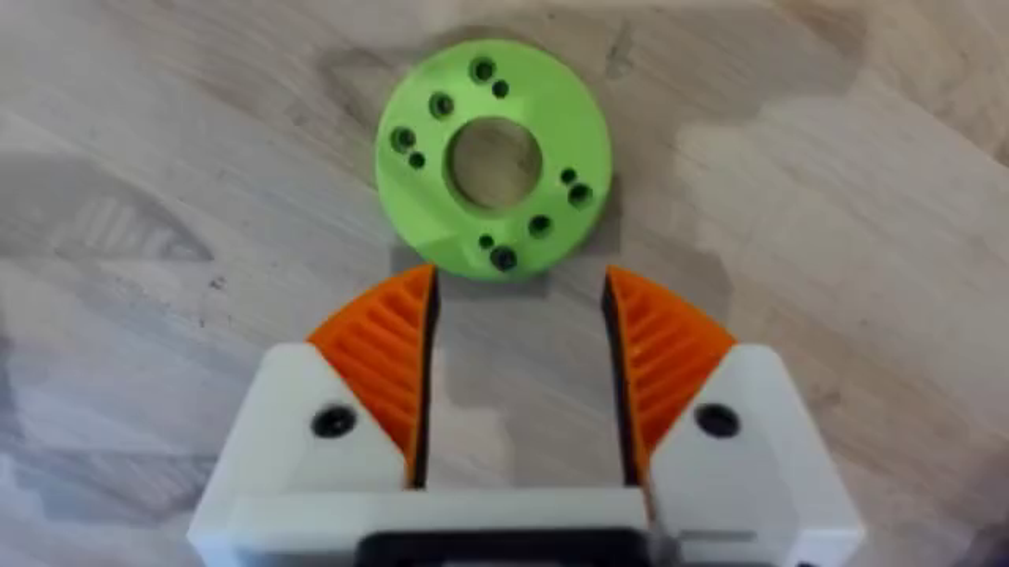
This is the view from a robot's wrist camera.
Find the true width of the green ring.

That'd be about 8.9 centimeters.

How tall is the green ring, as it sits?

I'd say 1.9 centimeters.

